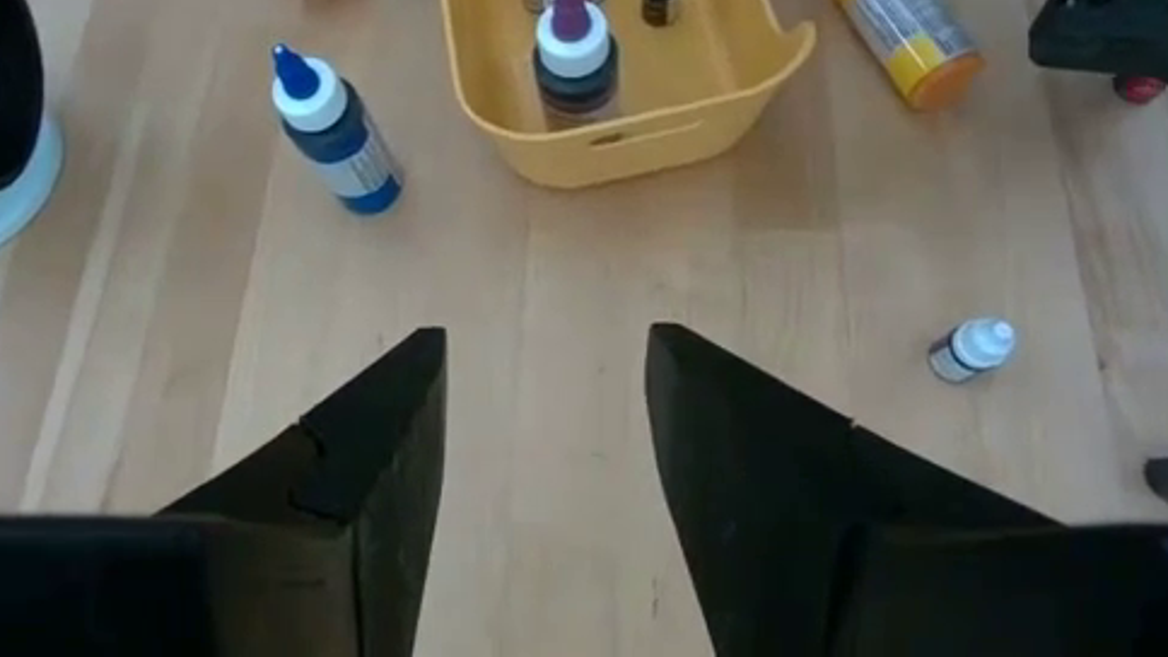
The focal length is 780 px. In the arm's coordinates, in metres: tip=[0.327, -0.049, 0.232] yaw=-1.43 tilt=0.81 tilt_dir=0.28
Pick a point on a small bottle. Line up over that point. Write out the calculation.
Small bottle: pixel (913, 32)
Spot straight below the gripper: (593, 524)
Offset right in the picture: about 0.156 m
Offset up in the picture: about 0.199 m
Picture right, in the arm's axes = (cos(yaw), sin(yaw)) = (cos(-1.43), sin(-1.43)) = (0.140, -0.990)
Picture up, in the arm's axes = (-sin(yaw), cos(yaw)) = (0.990, 0.140)
Move = offset right * picture right + offset up * picture up = 0.156 * (0.140, -0.990) + 0.199 * (0.990, 0.140) = (0.219, -0.127) m
Target = tip + move = (0.327, -0.049) + (0.219, -0.127) = (0.546, -0.176) m
Distance to move = sqrt(0.219^2 + (-0.127)^2) = 0.253 m
Lined up to begin with (within 0.02 m)? 0.253 >= 0.02, so no
